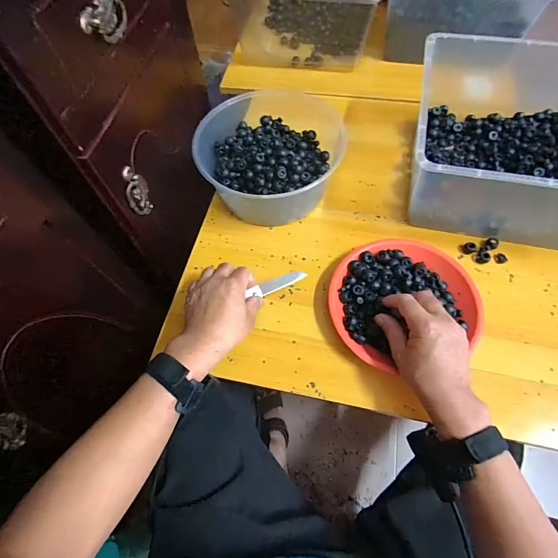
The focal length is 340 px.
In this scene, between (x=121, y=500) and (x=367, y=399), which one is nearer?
(x=121, y=500)

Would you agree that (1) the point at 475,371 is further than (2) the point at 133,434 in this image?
Yes

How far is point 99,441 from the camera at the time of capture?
31.5cm

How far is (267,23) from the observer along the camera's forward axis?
2.551 feet

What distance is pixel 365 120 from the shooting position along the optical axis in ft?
2.081

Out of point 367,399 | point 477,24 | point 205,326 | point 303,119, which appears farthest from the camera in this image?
point 477,24

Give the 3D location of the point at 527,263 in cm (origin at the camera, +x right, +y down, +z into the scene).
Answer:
(35.9, -2.2, 49.1)

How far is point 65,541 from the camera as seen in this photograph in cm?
26.9

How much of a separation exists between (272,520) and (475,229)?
0.486m

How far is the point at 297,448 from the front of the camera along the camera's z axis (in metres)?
0.846

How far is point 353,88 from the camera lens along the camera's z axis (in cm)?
73.7

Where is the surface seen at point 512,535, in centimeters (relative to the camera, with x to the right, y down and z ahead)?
(20.0, 22.0, 29.1)

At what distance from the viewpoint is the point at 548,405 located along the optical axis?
413mm

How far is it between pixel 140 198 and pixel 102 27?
214 mm

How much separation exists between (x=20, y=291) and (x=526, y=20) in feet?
3.050

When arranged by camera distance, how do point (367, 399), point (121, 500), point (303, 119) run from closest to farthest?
point (121, 500), point (367, 399), point (303, 119)

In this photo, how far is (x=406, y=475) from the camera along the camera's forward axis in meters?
0.549

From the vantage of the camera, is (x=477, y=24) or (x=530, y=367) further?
(x=477, y=24)

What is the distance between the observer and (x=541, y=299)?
47.3 centimetres

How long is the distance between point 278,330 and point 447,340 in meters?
0.213

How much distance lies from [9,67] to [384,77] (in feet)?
2.167

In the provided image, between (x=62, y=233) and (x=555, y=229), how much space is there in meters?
0.682

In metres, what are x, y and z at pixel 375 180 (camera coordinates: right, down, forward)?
(0.163, -0.167, 0.577)
